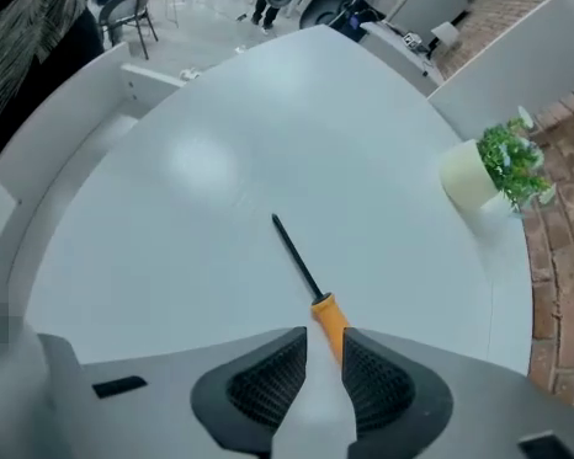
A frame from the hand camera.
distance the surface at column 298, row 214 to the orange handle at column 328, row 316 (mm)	86
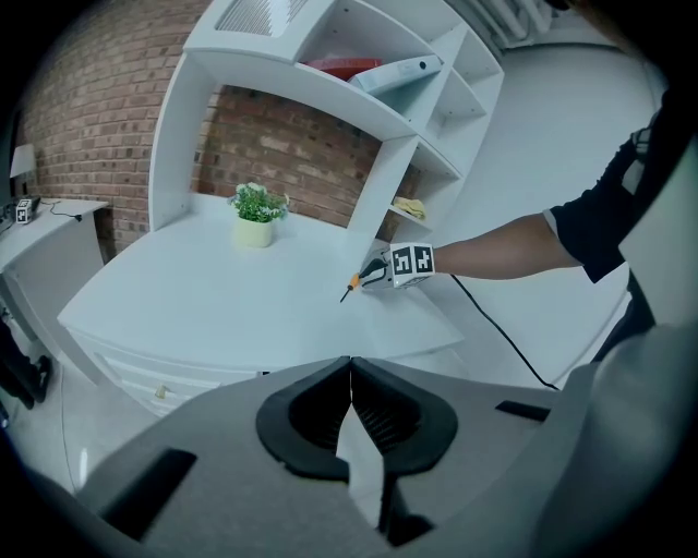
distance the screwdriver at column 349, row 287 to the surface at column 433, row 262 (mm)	235
